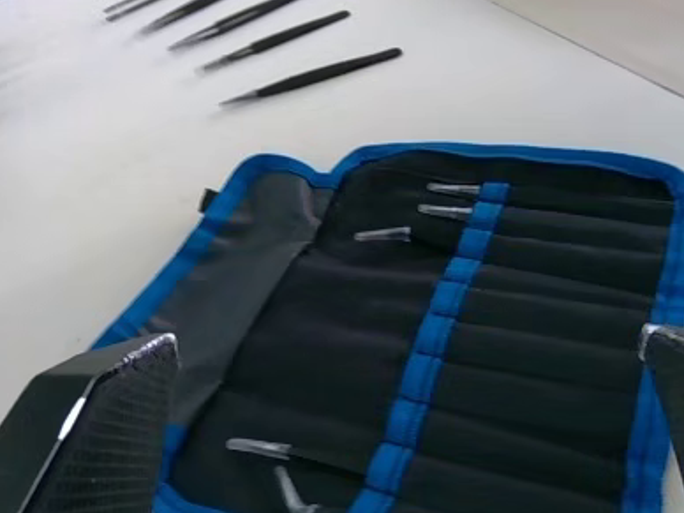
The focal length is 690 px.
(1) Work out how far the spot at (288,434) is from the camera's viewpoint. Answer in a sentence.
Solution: It's 0.239 meters away.
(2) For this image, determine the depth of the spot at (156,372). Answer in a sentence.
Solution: The spot at (156,372) sits about 0.092 meters away.
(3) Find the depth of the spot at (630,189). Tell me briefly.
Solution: Roughly 0.290 meters.
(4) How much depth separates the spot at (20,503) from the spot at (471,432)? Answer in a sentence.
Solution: It's 0.162 meters farther away.
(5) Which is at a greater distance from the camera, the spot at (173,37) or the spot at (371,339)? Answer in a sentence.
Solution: The spot at (173,37) is more distant.
